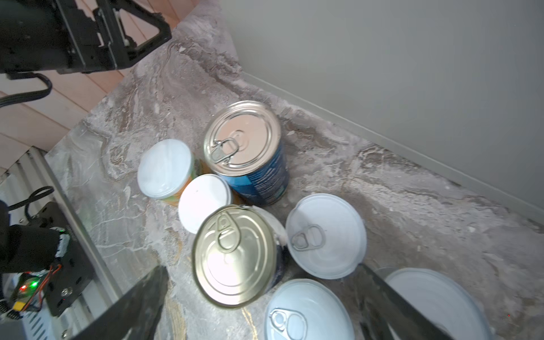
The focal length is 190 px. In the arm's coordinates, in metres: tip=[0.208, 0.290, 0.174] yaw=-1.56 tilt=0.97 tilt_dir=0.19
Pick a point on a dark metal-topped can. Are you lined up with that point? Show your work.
Dark metal-topped can: at (234, 255)
Where the gripper would land, going straight down: (276, 272)
Offset right in the image ~ -0.033 m
Offset up in the image ~ 0.012 m
Image right, in the arm's axes = (cos(yaw), sin(yaw)) = (cos(-1.56), sin(-1.56)) = (0.011, -1.000)
Image up, in the arm's axes = (-sin(yaw), cos(yaw)) = (1.000, 0.011)
Move = offset right * image right + offset up * image up = -0.033 * (0.011, -1.000) + 0.012 * (1.000, 0.011) = (0.012, 0.033) m
Goal = tip + move = (0.208, 0.290) + (0.012, 0.033) = (0.220, 0.323) m
Length of the move = sqrt(0.012**2 + 0.033**2) = 0.035 m
Lined up (within 0.02 m)? 0.035 >= 0.02, so no
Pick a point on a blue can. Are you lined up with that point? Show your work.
Blue can: at (255, 164)
Where the gripper would land, going straight down: (276, 272)
Offset right in the image ~ -0.014 m
Offset up in the image ~ 0.086 m
Image right, in the arm's axes = (cos(yaw), sin(yaw)) = (cos(-1.56), sin(-1.56)) = (0.011, -1.000)
Image up, in the arm's axes = (-sin(yaw), cos(yaw)) = (1.000, 0.011)
Move = offset right * image right + offset up * image up = -0.014 * (0.011, -1.000) + 0.086 * (1.000, 0.011) = (0.086, 0.015) m
Goal = tip + move = (0.208, 0.290) + (0.086, 0.015) = (0.294, 0.305) m
Length of the move = sqrt(0.086**2 + 0.015**2) = 0.087 m
Lined up (within 0.02 m)? 0.087 >= 0.02, so no
